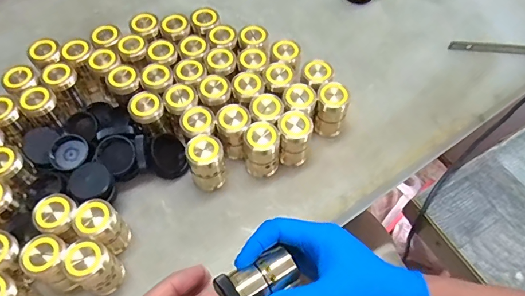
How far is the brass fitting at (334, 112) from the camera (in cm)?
48.5
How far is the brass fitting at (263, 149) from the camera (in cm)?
45.4
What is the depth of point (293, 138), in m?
0.45
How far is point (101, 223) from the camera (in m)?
0.39
